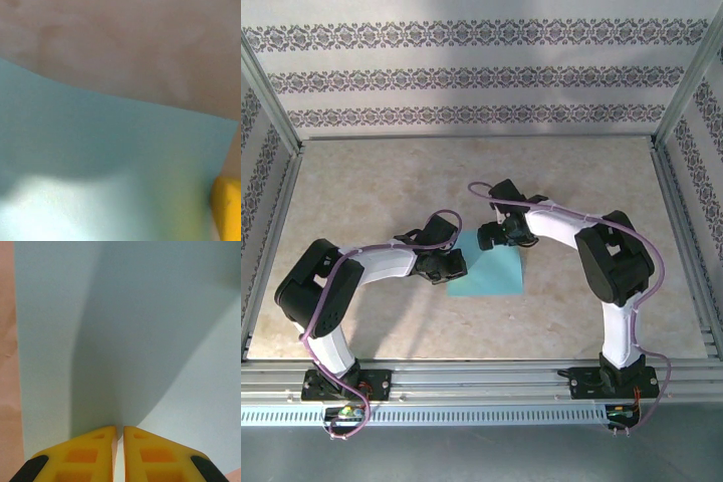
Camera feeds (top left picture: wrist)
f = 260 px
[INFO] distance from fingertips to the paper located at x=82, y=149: 1.6 centimetres
